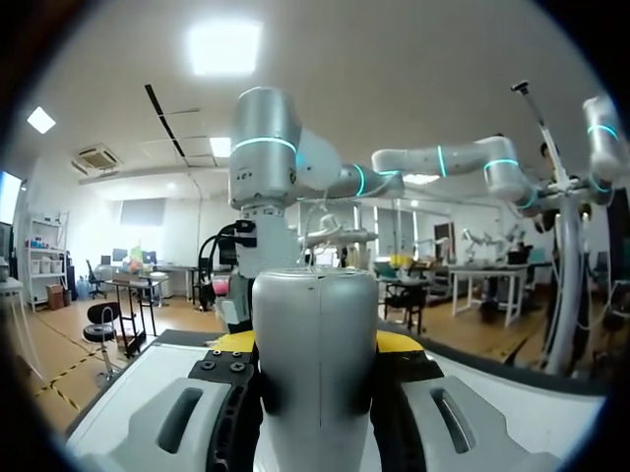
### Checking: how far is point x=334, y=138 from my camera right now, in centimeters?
about 269.3cm

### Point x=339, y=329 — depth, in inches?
about 2.7in

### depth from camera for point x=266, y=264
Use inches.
about 9.1in

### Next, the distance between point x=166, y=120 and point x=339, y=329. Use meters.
about 2.972m

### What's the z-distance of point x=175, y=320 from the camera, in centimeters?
about 244.8cm

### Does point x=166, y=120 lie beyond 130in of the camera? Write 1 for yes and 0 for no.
0

